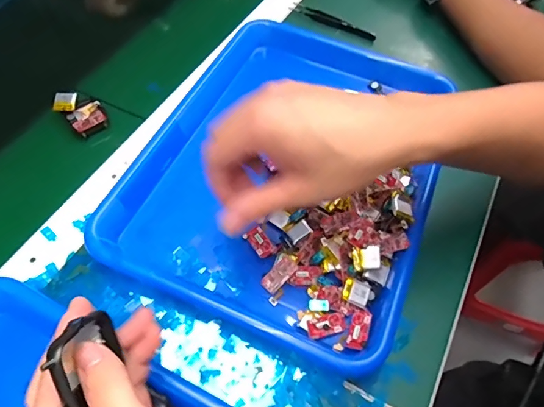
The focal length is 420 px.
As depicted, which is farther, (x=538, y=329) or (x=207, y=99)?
(x=538, y=329)

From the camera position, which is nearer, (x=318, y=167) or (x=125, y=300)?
(x=318, y=167)

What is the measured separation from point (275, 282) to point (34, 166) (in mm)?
293

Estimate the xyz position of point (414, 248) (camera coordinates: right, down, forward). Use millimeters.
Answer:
(113, 36, 335)

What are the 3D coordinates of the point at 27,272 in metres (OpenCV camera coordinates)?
(-0.197, 0.055, 0.338)

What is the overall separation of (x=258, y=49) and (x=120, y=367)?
395mm

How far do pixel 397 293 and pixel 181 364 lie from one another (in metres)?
0.17

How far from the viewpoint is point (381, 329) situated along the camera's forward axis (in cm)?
31.2

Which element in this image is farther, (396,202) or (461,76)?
(461,76)

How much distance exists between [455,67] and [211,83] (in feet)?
1.01

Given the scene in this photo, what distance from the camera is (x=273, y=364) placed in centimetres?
31.2

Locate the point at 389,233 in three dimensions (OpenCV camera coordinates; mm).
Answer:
(96, 24, 343)

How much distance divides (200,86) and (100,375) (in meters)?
0.30

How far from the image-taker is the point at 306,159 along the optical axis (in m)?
0.24

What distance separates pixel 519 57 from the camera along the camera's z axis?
466mm

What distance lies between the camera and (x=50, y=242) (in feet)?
1.16

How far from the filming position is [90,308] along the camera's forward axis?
0.22m

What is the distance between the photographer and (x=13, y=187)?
1.458 ft

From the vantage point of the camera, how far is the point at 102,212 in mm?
338

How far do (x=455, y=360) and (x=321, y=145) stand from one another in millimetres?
1046

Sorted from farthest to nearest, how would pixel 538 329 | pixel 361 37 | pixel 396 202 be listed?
pixel 538 329 > pixel 361 37 > pixel 396 202

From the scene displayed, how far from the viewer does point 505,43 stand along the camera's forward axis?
476mm

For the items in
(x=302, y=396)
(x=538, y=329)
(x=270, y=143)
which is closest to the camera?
(x=270, y=143)
